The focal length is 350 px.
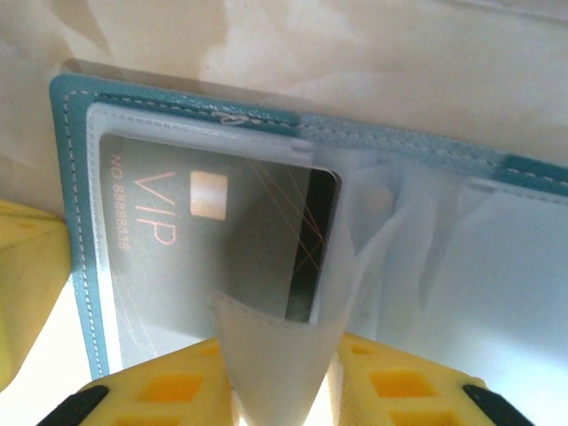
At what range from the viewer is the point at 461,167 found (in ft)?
0.24

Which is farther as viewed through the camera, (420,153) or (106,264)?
(106,264)

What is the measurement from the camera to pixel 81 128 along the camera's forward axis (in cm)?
8.0

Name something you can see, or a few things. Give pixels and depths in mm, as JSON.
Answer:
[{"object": "grey credit card", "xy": [204, 240], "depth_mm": 84}]

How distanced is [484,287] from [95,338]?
11.1 centimetres

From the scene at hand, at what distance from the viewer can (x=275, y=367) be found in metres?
0.09

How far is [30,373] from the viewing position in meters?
0.13

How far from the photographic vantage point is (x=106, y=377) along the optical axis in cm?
6.7

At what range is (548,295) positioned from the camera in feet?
0.27

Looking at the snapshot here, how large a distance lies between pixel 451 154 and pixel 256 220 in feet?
0.14

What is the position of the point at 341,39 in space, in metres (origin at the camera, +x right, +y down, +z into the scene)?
(0.011, -0.035, 0.069)

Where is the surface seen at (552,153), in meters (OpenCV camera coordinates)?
(0.056, -0.013, 0.072)

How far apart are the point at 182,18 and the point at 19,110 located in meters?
0.05

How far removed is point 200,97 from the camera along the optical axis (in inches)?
3.01

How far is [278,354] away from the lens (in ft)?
0.29

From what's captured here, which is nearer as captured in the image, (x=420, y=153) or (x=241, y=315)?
(x=420, y=153)
